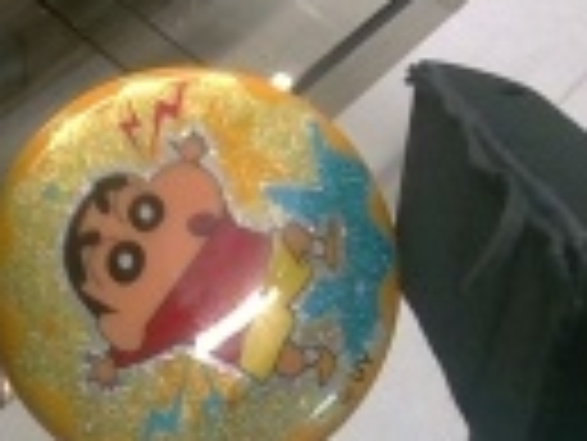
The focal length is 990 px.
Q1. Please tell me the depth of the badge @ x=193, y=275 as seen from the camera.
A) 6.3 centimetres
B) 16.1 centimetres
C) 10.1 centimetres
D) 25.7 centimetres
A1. C

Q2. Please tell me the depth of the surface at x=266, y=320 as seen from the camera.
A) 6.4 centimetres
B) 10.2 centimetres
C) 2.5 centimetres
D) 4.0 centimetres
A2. B

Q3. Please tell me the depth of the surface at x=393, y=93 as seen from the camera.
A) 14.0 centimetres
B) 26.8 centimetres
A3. B

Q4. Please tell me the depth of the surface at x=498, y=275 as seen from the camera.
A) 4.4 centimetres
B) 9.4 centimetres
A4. B

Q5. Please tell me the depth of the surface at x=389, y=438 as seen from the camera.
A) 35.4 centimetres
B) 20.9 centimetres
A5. B

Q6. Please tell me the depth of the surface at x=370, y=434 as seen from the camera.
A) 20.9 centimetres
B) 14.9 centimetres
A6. A

